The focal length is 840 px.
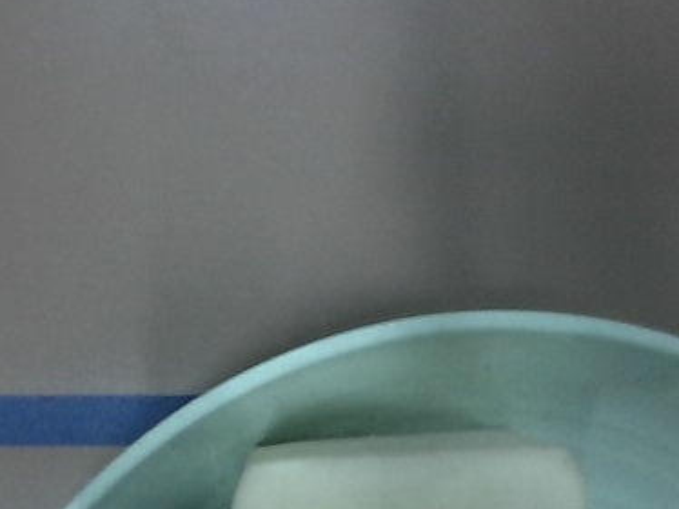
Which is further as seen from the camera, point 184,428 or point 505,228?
point 505,228

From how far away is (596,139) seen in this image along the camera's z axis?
0.179m

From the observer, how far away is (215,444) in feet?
0.488

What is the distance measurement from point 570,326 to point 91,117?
0.107 m

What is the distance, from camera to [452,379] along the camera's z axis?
0.508 feet

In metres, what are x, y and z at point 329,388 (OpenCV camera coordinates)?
(-0.002, 0.024, 0.151)

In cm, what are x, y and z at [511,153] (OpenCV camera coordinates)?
(3.6, -2.1, 17.8)

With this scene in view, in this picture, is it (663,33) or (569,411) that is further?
(663,33)

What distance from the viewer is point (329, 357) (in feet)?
0.481

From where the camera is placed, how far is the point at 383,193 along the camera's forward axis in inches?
6.96

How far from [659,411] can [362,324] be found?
0.194ft

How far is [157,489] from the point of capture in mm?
149

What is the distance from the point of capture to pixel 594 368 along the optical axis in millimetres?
152

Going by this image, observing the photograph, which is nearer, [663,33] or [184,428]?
[184,428]

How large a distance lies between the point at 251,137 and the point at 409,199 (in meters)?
0.036

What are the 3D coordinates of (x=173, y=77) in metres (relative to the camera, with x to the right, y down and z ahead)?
(-0.036, -0.038, 0.180)

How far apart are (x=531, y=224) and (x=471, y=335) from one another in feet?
0.123

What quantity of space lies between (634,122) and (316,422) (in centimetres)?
9.3

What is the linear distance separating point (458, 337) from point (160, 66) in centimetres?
8.7

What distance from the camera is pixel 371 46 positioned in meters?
0.182

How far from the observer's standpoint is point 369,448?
137 millimetres
